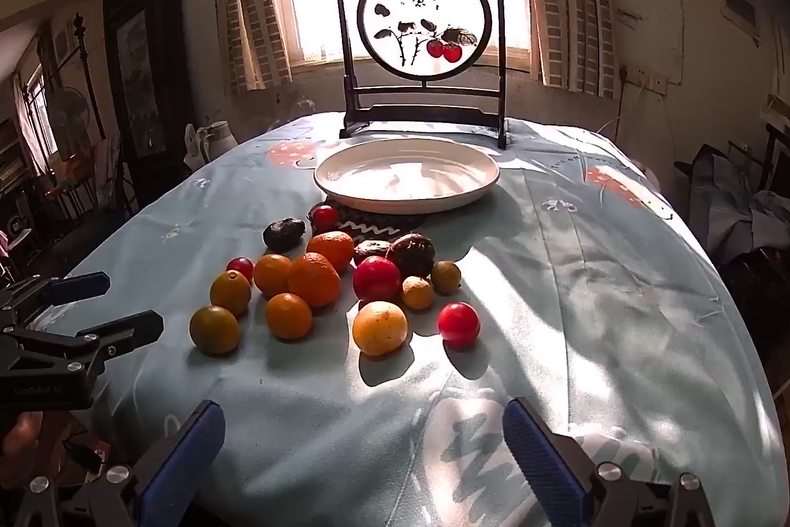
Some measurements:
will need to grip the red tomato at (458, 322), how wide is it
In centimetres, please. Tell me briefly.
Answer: The red tomato at (458, 322) measures 3.0 centimetres across.
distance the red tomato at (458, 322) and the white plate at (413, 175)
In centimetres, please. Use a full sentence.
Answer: Measured in 3D, the distance from the red tomato at (458, 322) to the white plate at (413, 175) is 31.4 centimetres.
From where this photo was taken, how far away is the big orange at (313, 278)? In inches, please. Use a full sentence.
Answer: From where the picture was taken, the big orange at (313, 278) is about 10.3 inches away.
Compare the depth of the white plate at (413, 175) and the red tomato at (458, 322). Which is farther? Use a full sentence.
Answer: Comparing how far the white plate at (413, 175) and the red tomato at (458, 322) are from the camera, the farther is the white plate.
